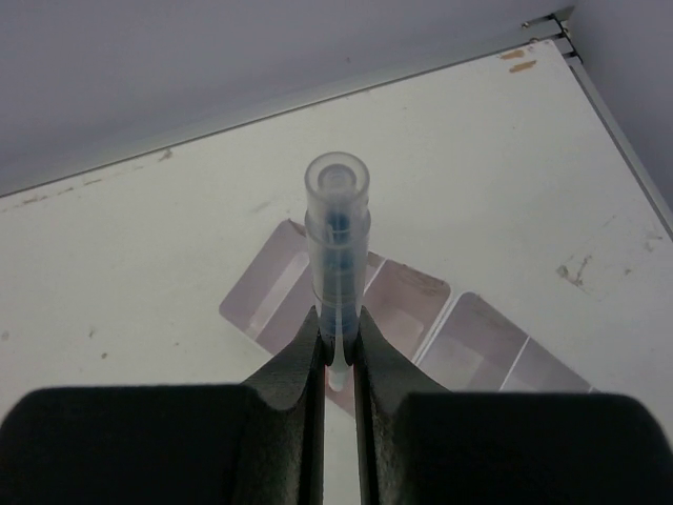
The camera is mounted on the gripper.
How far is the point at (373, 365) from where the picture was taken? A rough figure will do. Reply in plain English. Approximately 9 centimetres.
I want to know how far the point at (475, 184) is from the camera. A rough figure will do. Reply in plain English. About 41 centimetres.
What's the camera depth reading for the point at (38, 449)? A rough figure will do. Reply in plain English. The camera is 3 centimetres from the point at (38, 449).
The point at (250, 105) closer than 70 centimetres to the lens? yes
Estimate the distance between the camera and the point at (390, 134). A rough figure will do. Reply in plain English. Somewhere near 44 centimetres.
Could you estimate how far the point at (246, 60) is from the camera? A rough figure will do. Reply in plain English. The point at (246, 60) sits about 43 centimetres away.
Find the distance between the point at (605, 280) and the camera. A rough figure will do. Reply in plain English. 37 centimetres.
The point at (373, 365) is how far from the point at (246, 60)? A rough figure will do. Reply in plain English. They're about 42 centimetres apart.
